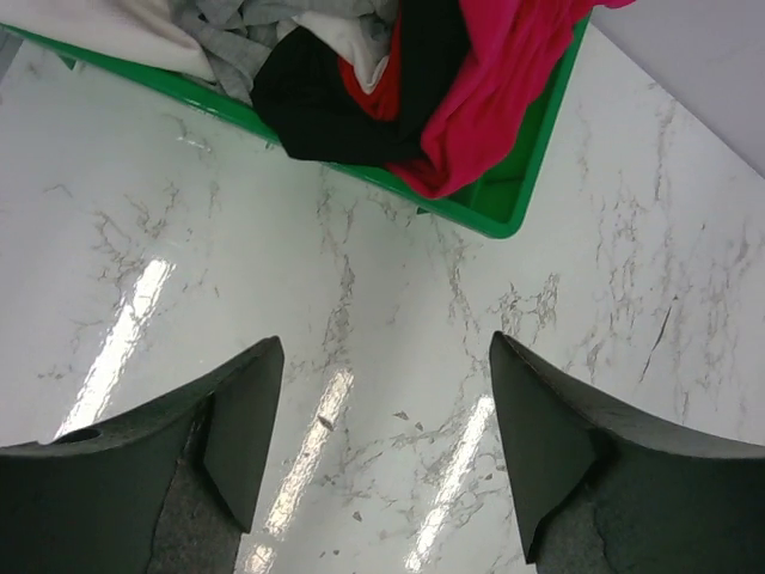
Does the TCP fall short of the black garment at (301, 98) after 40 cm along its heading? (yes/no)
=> No.
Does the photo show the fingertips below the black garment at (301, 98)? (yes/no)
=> Yes.
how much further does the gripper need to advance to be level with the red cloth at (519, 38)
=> 201 mm.
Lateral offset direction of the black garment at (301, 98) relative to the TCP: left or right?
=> Left.
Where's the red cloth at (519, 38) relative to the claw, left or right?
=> Right.
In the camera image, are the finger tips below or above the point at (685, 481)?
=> Above.
